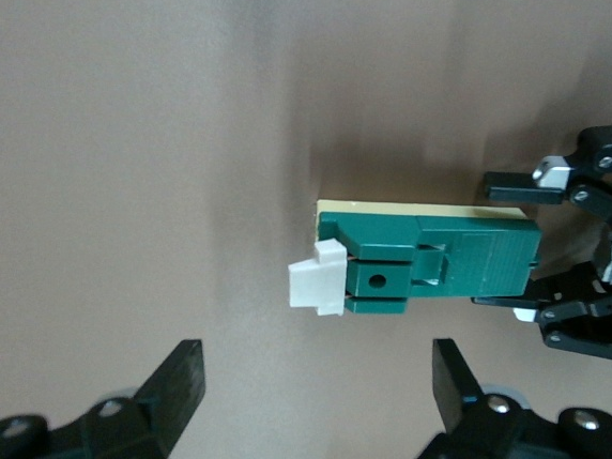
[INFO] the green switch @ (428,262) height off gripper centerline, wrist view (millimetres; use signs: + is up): 24
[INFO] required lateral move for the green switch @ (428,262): right
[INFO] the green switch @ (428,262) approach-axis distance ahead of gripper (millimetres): 50
